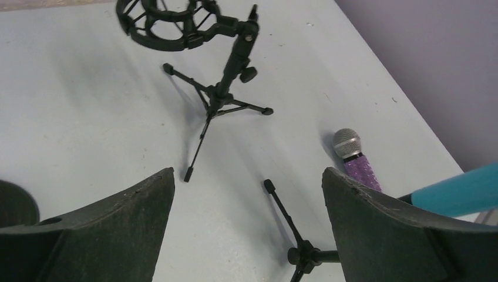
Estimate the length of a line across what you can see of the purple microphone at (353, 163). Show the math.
Actual size ≈ 3.9 cm
Edge pixels: (345, 167), (365, 158)
Size in pixels = √((365 − 345)² + (167 − 158)²) = 22 px
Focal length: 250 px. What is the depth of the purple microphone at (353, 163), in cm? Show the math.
Distance from the camera = focal length × actual size / size in pixels = 250 × 3.9 / 22 = 44.3 cm
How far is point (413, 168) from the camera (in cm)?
54.2
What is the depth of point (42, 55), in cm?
35.9
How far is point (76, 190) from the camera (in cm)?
31.0
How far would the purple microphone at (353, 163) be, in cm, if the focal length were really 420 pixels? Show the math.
Distance from the camera = focal length × actual size / size in pixels = 420 × 3.9 / 22 = 74.5 cm
